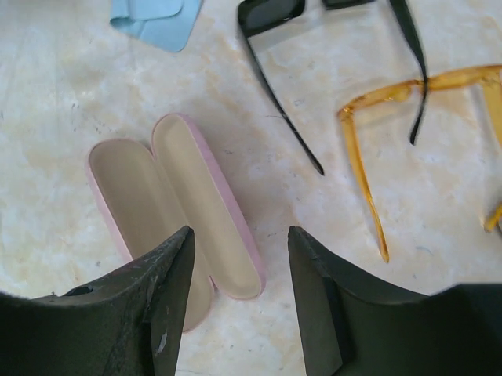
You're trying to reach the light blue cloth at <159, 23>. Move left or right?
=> left
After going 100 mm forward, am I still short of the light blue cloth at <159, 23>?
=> Yes.
